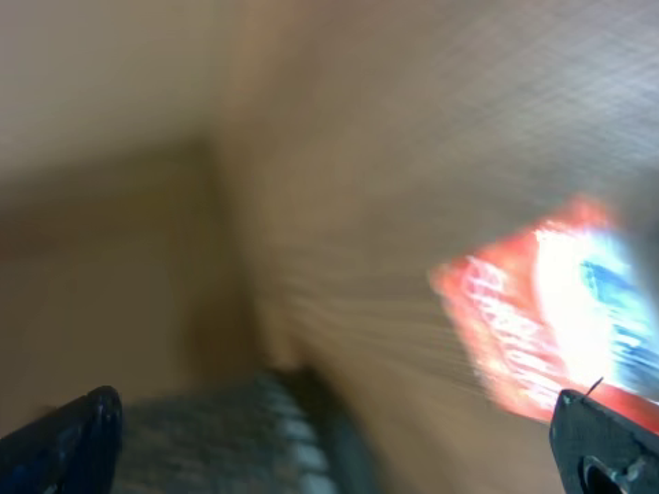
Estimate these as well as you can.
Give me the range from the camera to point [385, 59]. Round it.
Estimated at 20cm.

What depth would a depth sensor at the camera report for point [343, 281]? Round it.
Looks like 33cm.

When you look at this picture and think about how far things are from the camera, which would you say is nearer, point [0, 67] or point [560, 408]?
Point [560, 408], it seems.

